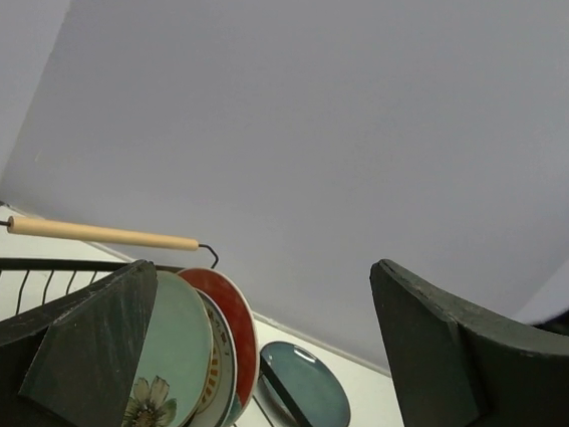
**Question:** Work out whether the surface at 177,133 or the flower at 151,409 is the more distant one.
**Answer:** The surface at 177,133.

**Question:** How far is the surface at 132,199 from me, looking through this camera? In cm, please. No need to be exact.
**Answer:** 76 cm.

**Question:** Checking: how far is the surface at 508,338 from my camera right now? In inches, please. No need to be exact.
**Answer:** 3 in.

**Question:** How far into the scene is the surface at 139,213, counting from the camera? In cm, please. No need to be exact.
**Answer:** 77 cm.

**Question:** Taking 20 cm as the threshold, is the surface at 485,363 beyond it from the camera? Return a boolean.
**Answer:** False

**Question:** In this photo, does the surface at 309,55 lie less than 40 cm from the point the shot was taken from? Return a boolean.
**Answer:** False

